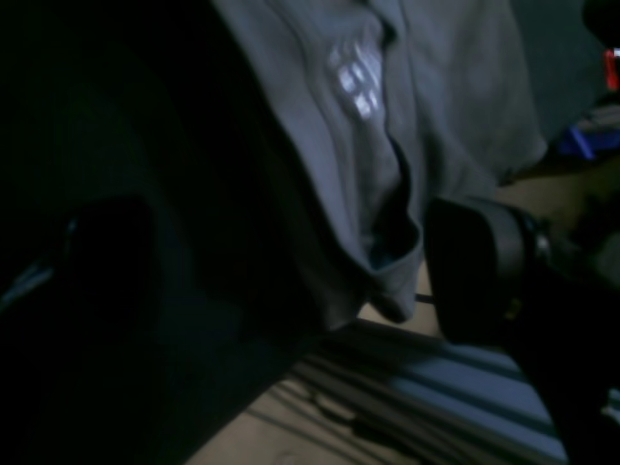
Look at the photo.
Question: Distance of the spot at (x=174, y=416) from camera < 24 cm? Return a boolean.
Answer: true

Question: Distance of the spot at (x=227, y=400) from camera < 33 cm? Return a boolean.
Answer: true

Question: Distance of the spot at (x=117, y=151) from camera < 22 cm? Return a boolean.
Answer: true

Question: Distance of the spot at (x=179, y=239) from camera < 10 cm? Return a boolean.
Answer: false

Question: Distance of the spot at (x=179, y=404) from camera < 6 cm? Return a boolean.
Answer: false

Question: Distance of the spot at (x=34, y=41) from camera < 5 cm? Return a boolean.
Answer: false

